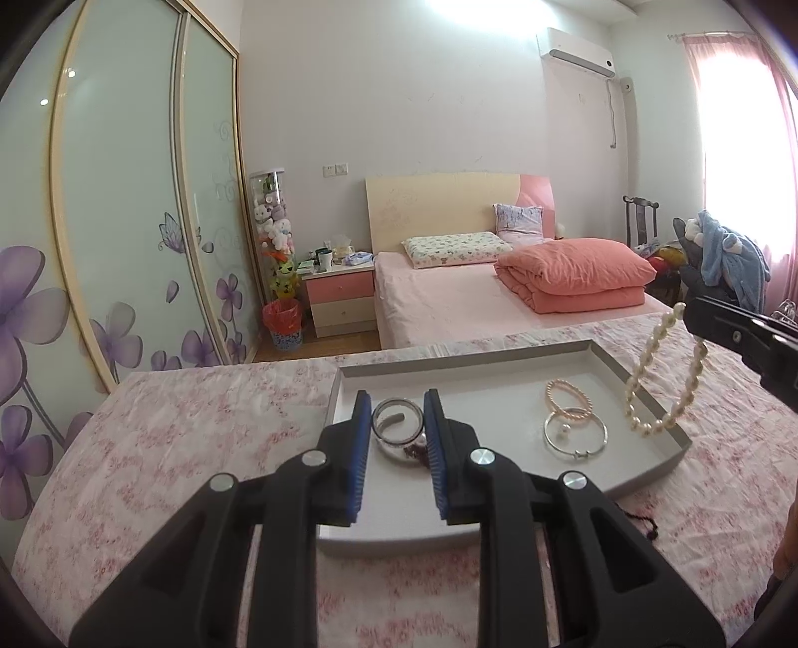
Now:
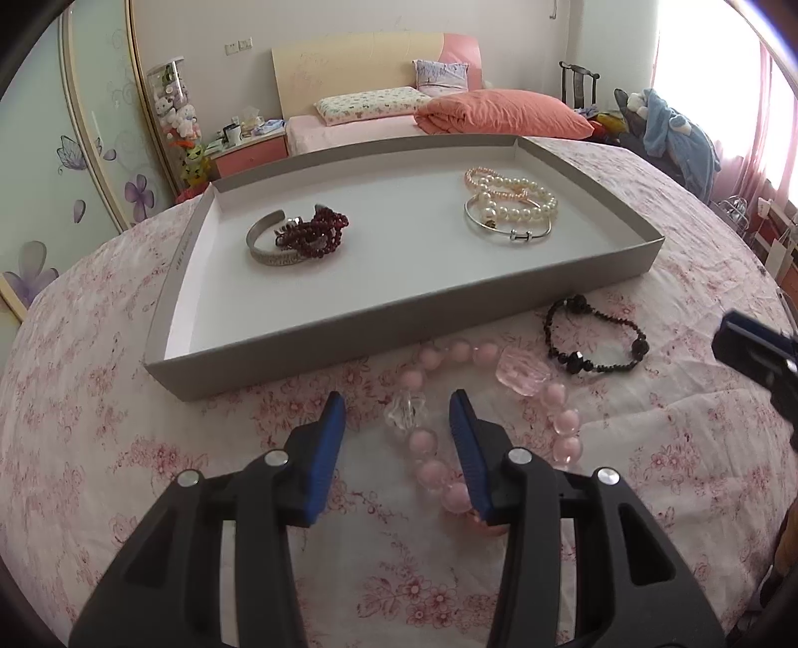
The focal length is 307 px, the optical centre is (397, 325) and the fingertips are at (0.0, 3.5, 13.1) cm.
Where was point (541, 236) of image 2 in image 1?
[598, 451]
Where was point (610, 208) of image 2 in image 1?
[656, 415]
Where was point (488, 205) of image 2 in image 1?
[561, 424]
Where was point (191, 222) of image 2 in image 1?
[329, 409]
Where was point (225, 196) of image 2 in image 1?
[349, 381]
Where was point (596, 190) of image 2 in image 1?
[648, 401]
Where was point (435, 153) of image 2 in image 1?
[522, 363]
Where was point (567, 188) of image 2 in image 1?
[625, 394]
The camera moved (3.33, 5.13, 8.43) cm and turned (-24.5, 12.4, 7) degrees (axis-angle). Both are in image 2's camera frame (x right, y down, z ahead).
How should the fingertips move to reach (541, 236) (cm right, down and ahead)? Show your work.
In image 1: (598, 451)
Lens distortion: too large to triangulate
Depth by eye ≈ 19.4 cm
Right of the camera ≈ 10.2 cm
Down from the camera ≈ -6.3 cm
From the fingertips = (right, down, depth) - fingertips = (10.2, -6.3, 19.4) - (0.0, 3.5, 13.1) = (10.2, -9.8, 6.3) cm
Would the fingertips close on that exact spot? no
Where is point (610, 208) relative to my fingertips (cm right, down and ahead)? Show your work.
In image 1: (656, 415)
Lens distortion: too large to triangulate
Depth by eye ≈ 19.8 cm
Right of the camera ≈ 17.8 cm
Down from the camera ≈ -9.8 cm
From the fingertips = (right, down, depth) - fingertips = (17.8, -9.8, 19.8) - (0.0, 3.5, 13.1) = (17.8, -13.3, 6.7) cm
Would the fingertips close on that exact spot? no
